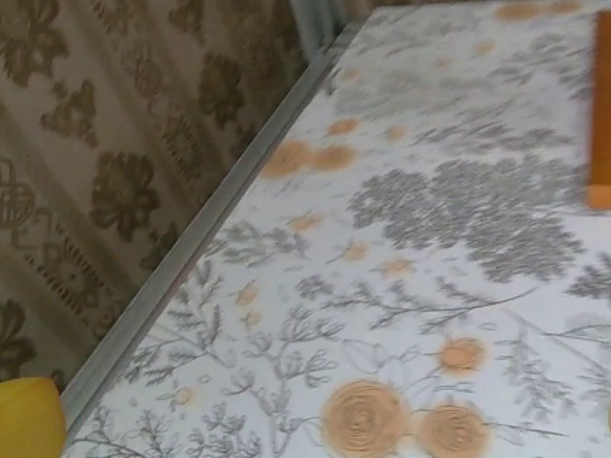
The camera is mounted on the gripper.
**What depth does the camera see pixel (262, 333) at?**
0.311 m.

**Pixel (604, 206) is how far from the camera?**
0.304 m.

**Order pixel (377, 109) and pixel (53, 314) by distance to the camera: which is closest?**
Pixel (53, 314).

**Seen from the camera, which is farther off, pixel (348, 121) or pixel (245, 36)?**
Pixel (245, 36).

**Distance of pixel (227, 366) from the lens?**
0.302 m.

